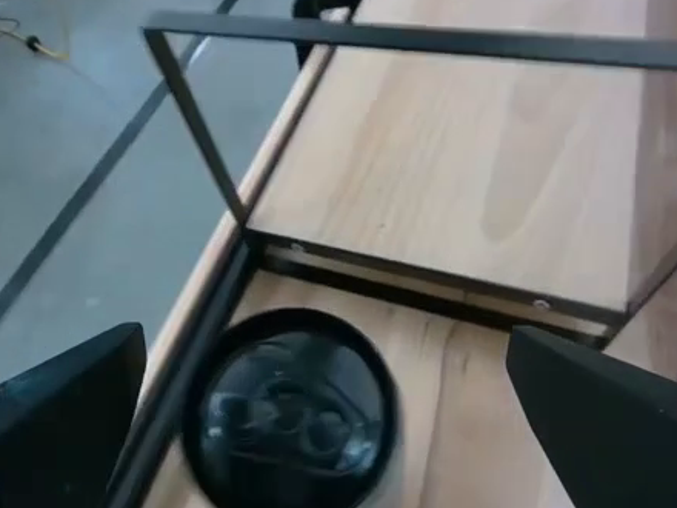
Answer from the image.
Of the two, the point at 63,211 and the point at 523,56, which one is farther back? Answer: the point at 63,211
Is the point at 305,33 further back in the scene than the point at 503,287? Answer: no
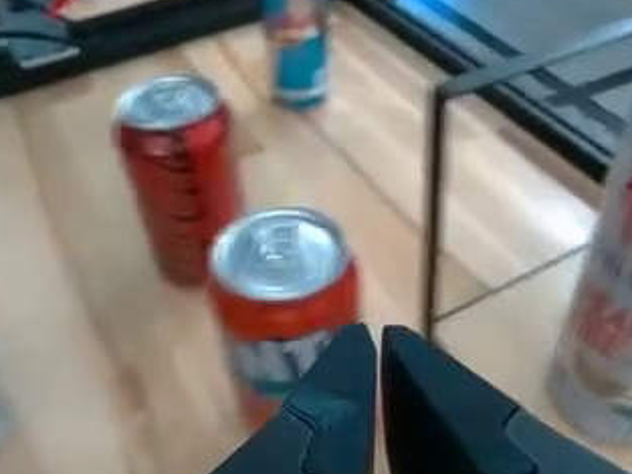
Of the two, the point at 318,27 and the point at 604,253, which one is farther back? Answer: the point at 318,27
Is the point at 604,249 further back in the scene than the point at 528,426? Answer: yes
